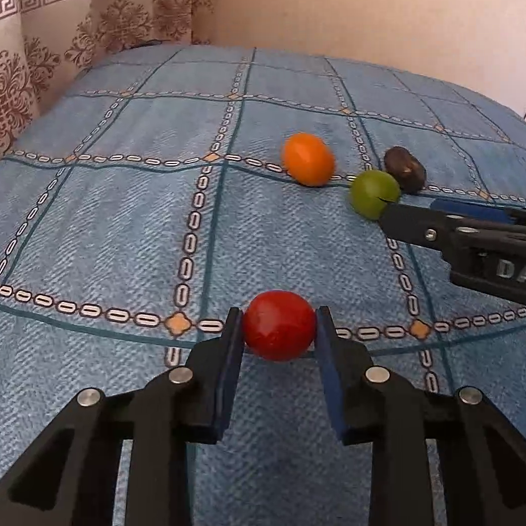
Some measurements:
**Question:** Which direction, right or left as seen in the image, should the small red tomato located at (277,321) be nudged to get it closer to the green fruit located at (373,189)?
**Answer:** right

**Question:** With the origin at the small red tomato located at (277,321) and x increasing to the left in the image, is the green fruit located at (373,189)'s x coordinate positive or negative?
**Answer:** negative

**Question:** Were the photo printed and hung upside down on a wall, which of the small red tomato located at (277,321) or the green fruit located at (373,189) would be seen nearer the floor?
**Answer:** the green fruit

